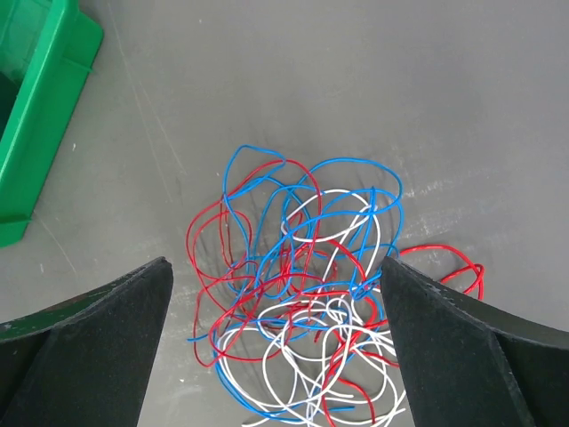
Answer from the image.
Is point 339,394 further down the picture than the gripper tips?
yes

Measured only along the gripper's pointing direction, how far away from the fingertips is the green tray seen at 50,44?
0.171 m

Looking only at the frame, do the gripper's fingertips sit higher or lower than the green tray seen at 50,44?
lower

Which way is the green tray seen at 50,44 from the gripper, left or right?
left

